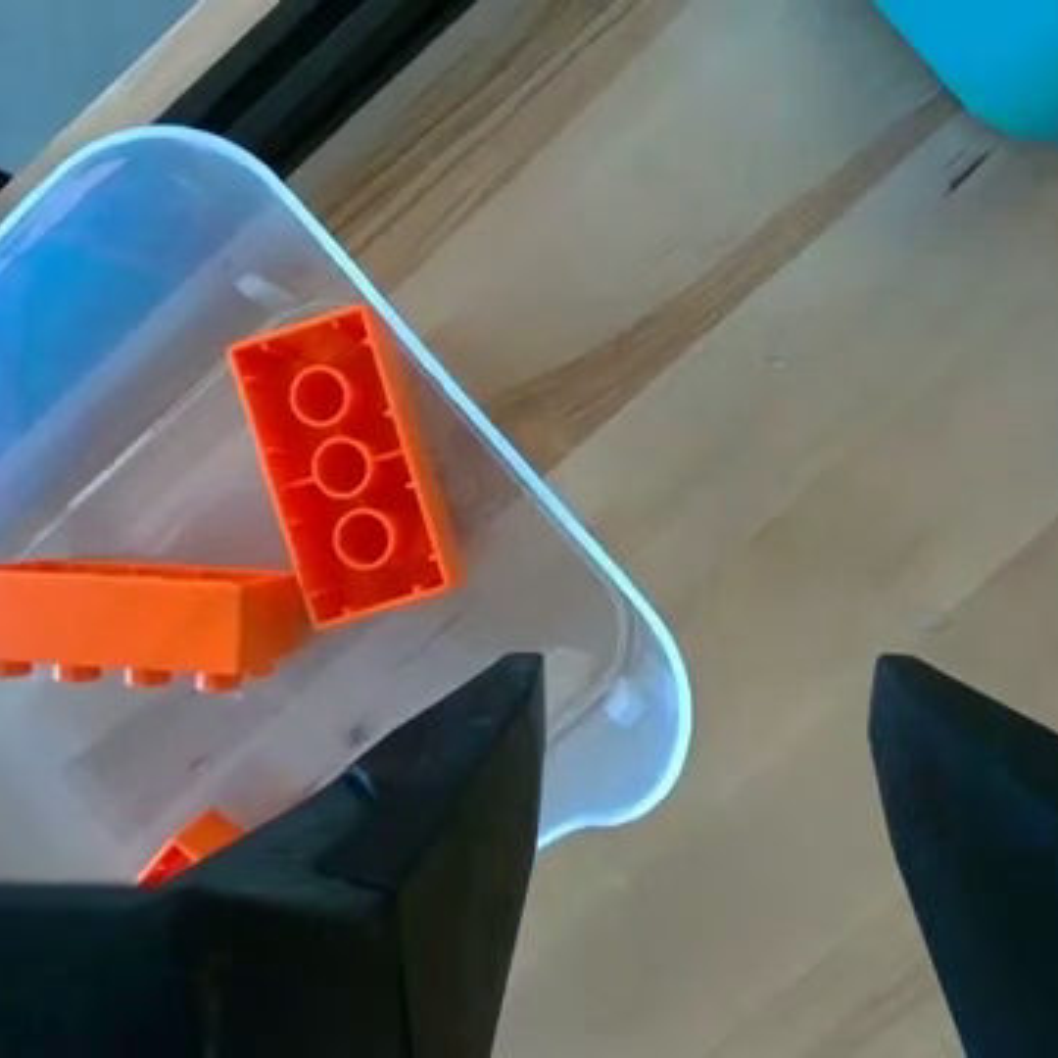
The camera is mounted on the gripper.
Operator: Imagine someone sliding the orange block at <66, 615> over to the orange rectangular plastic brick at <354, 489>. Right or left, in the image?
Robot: right
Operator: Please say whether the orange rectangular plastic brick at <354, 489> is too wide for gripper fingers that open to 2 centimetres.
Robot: yes
